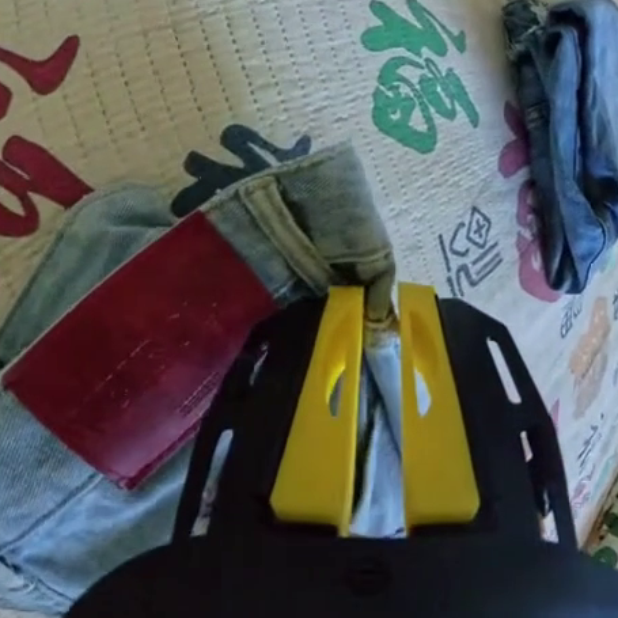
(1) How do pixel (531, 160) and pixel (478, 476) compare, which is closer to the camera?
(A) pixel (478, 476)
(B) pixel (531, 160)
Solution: (A) pixel (478, 476)
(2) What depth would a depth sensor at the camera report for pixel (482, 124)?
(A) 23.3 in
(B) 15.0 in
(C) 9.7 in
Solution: (C) 9.7 in
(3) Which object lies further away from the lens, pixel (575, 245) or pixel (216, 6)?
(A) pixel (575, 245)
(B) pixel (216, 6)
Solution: (A) pixel (575, 245)
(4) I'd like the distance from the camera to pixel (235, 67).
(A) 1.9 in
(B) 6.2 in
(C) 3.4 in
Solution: (B) 6.2 in
